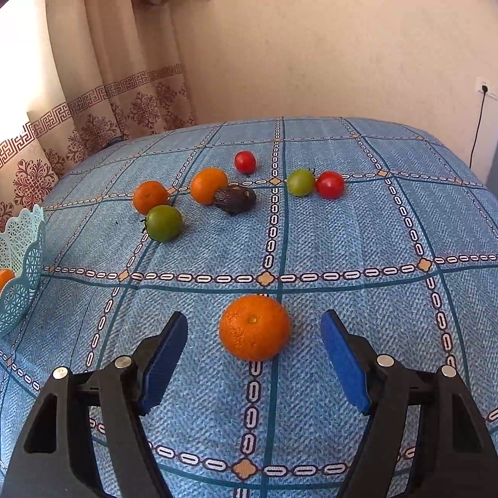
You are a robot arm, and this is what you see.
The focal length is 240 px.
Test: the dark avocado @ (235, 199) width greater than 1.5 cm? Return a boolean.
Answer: true
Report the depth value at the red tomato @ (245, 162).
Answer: From the lens, the red tomato @ (245, 162) is about 0.253 m away.
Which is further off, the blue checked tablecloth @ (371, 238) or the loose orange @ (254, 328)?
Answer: From the camera's viewpoint, the farther of the blue checked tablecloth @ (371, 238) and the loose orange @ (254, 328) is the blue checked tablecloth.
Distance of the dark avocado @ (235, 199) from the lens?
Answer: The dark avocado @ (235, 199) is at a depth of 0.203 m.
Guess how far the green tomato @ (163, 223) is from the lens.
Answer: The distance between the lens and the green tomato @ (163, 223) is 0.194 m.
